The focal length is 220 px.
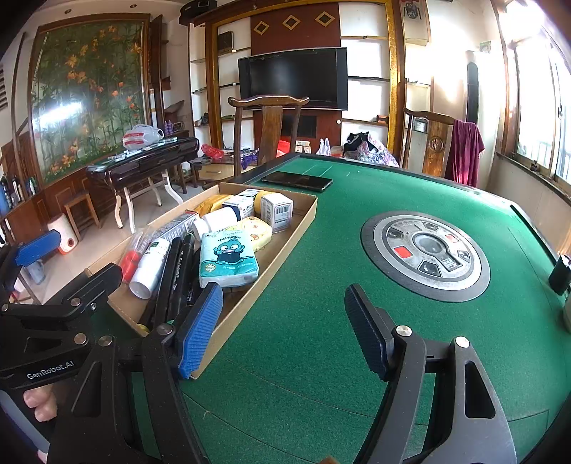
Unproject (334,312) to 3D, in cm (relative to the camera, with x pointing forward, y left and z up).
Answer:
(20.1, -5.1, -7.8)

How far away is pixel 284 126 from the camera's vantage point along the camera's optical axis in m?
2.319

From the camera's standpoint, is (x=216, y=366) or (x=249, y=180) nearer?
(x=216, y=366)

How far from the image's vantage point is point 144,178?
1.350m

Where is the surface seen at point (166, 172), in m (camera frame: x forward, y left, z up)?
(1.727, 1.040, 0.537)

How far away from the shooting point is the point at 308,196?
344mm

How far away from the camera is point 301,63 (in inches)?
68.03

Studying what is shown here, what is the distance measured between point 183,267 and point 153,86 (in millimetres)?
3613

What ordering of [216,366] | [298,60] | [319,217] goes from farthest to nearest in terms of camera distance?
[298,60] → [319,217] → [216,366]

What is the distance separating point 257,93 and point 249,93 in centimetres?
10.0

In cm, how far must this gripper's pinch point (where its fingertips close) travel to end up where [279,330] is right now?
7.8

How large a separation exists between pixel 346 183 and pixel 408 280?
0.326 m

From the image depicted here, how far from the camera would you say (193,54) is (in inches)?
81.05

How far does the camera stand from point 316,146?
2.257m

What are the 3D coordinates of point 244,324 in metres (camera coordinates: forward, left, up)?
(0.192, 0.035, -0.086)

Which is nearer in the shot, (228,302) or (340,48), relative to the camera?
(228,302)

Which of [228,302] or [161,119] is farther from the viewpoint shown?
[161,119]

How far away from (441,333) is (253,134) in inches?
110.22

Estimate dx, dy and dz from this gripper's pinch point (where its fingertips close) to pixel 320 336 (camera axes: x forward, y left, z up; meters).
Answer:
(0.050, -0.033, -0.055)

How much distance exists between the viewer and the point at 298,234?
0.905 ft

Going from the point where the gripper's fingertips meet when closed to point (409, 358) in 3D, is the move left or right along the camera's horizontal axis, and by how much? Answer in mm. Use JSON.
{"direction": "right", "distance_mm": 41}

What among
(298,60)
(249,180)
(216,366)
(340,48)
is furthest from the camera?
(298,60)

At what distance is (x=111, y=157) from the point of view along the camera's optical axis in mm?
1365

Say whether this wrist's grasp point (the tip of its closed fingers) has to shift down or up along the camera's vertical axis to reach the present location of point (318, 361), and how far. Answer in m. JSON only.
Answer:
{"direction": "down", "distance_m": 0.069}

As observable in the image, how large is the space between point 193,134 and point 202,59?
114.9 centimetres

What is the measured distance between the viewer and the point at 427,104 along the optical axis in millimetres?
1471

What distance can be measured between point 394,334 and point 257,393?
4.84 inches
